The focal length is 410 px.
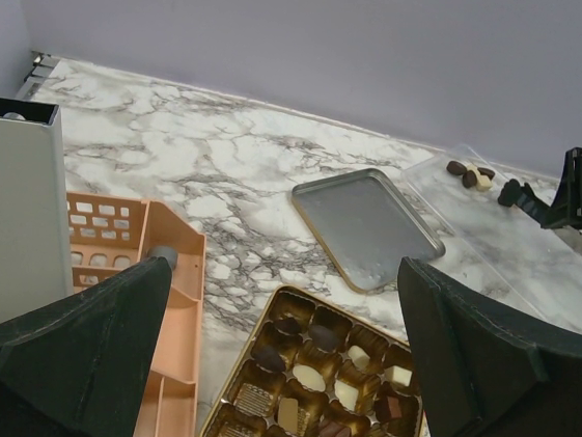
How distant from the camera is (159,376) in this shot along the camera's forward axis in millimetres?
329

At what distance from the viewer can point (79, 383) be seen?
0.088 m

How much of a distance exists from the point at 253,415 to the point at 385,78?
22.40 inches

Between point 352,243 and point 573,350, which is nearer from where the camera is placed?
point 573,350

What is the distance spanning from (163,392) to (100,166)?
0.314 m

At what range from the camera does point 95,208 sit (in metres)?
0.406

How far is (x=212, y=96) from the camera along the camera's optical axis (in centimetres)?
69.1

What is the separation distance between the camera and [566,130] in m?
0.771

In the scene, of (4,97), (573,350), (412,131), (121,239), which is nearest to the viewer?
(573,350)

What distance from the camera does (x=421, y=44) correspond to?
0.644 meters

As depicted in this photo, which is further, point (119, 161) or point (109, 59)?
point (109, 59)

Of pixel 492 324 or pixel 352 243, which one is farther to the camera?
pixel 352 243

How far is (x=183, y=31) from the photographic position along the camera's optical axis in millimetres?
632

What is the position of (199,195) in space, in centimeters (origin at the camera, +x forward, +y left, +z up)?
(54.6, 12.2, 3.1)

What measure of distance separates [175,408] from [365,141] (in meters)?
0.542

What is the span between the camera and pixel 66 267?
0.618 feet

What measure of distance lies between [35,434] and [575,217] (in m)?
0.622

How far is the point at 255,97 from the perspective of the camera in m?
0.718

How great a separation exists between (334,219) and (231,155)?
7.14 inches

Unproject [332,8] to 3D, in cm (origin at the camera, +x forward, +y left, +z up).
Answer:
(60.4, -6.2, 31.5)

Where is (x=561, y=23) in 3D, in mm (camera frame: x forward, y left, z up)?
(617, -423, 305)

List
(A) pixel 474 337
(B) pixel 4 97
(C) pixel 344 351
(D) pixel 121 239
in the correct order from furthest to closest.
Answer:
1. (B) pixel 4 97
2. (D) pixel 121 239
3. (C) pixel 344 351
4. (A) pixel 474 337

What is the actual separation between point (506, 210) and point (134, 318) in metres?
0.752
